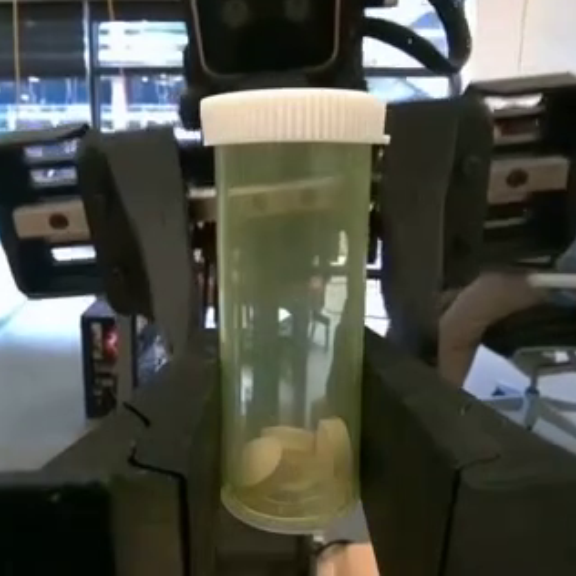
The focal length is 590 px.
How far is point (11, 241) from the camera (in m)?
0.182
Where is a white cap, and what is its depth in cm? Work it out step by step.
Location: (272, 113)
Endpoints: (201, 117), (385, 115)
Apparent size = sqrt((385 - 201)**2 + (117 - 115)**2) = 184 px
Real size ~ 2.7 cm
Distance from the camera = focal length * real size / apparent size = 590 * 2.7 / 184 = 8.7 cm
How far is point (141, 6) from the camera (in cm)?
430.4
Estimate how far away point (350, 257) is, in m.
0.086
